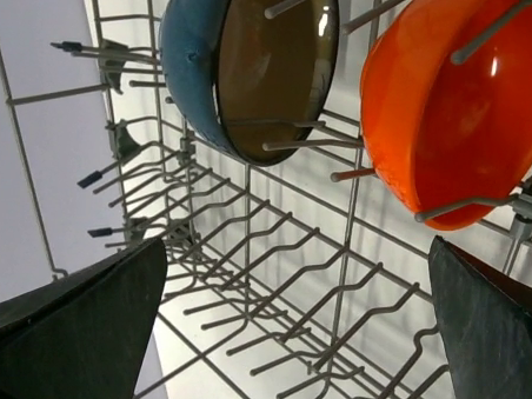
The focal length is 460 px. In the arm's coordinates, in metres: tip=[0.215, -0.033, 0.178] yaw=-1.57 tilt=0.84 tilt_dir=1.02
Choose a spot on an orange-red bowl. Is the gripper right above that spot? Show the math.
Orange-red bowl: at (467, 92)
Spot straight below the gripper: (407, 189)
Gap right in the picture ≈ -0.010 m, ignoring height (the point only appears right of the landing spot because of the viewpoint)
Gap up in the picture ≈ 0.027 m
Picture right, in the arm's axes = (cos(yaw), sin(yaw)) = (cos(-1.57), sin(-1.57)) = (0.001, -1.000)
Picture up, in the arm's axes = (-sin(yaw), cos(yaw)) = (1.000, 0.001)
Move = gap right × picture right + gap up × picture up = -0.010 × (0.001, -1.000) + 0.027 × (1.000, 0.001) = (0.027, 0.010) m
Goal = tip + move = (0.215, -0.033) + (0.027, 0.010) = (0.242, -0.023) m
Length of the move = √(0.027² + 0.010²) = 0.029 m
Lined up (within 0.02 m)? 0.029 ≥ 0.02, so no
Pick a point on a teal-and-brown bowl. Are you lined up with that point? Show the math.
Teal-and-brown bowl: at (254, 45)
Spot straight below the gripper: (407, 189)
Gap right in the picture ≈ -0.132 m
Gap up in the picture ≈ 0.039 m
Picture right, in the arm's axes = (cos(yaw), sin(yaw)) = (cos(-1.57), sin(-1.57)) = (0.001, -1.000)
Picture up, in the arm's axes = (-sin(yaw), cos(yaw)) = (1.000, 0.001)
Move = gap right × picture right + gap up × picture up = -0.132 × (0.001, -1.000) + 0.039 × (1.000, 0.001) = (0.039, 0.132) m
Goal = tip + move = (0.215, -0.033) + (0.039, 0.132) = (0.254, 0.099) m
Length of the move = √(0.039² + 0.132²) = 0.138 m
Lined up (within 0.02 m)? 0.138 ≥ 0.02, so no
